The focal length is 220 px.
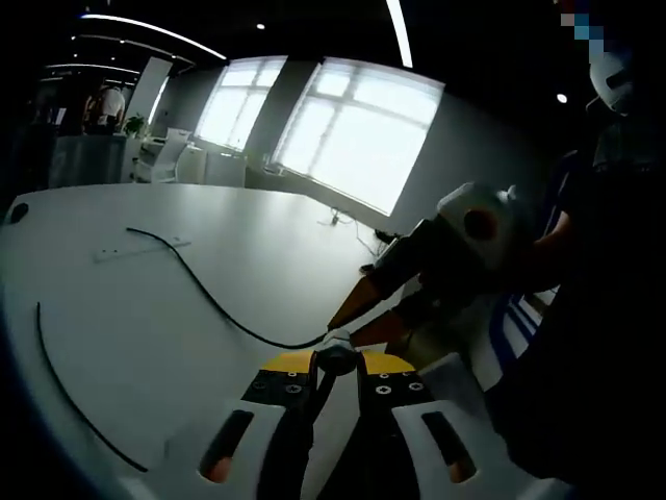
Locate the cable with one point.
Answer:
(209, 299)

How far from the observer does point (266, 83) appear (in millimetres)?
2795

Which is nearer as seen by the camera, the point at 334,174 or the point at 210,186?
the point at 210,186

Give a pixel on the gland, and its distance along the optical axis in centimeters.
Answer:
(335, 357), 10.0 centimeters

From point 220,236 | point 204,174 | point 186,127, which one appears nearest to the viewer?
point 220,236

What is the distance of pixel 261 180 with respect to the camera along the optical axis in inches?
94.68

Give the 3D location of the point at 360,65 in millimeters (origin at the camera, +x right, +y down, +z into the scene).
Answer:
(323, -2599, 2216)

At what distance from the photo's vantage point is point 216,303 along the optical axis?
1.251 ft

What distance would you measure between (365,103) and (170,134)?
9.672 feet

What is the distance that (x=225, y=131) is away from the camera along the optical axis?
3218 millimetres

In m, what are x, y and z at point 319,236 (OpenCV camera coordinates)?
(-0.086, -0.081, 1.101)

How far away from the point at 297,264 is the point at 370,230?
4.245 ft

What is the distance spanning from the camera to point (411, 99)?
2090 millimetres

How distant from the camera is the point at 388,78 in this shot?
2131 mm

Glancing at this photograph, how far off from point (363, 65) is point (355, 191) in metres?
1.884

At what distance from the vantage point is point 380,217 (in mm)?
2416

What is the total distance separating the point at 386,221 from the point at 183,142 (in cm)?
268.2

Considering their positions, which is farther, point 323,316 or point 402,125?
point 402,125

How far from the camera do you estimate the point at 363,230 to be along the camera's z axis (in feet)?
5.801
